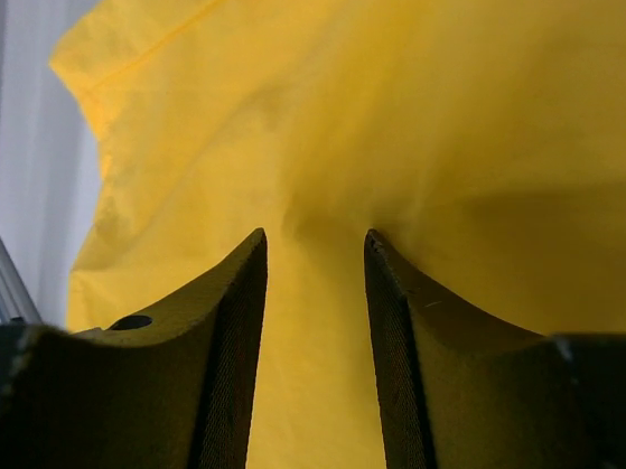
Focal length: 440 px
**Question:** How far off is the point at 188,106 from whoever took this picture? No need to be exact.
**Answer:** 220 mm

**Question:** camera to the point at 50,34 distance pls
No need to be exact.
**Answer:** 376 mm

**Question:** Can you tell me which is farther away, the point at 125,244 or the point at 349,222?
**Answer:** the point at 125,244

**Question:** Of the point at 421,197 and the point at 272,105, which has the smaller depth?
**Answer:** the point at 421,197

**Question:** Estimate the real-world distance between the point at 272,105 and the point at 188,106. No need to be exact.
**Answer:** 65 mm

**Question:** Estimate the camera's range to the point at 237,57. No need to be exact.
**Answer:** 193 mm

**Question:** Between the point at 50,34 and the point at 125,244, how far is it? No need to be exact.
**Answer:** 249 mm

